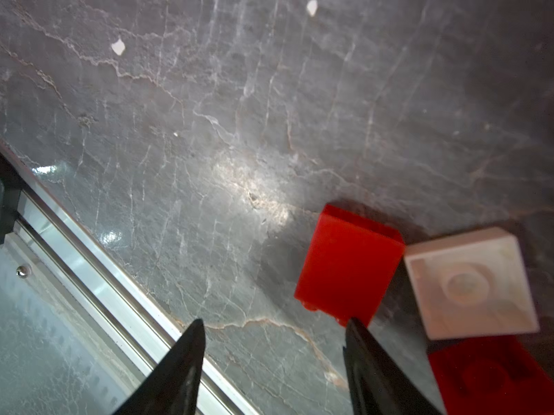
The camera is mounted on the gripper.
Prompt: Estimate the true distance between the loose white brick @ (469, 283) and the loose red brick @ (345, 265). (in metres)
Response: 0.041 m

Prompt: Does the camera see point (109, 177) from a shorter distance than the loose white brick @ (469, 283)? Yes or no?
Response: no

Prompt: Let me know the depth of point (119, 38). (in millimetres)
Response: 118 mm

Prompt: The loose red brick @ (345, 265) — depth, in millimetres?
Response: 91 mm

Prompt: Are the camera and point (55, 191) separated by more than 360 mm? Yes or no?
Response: no

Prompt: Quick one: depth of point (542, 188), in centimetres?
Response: 8.1 cm

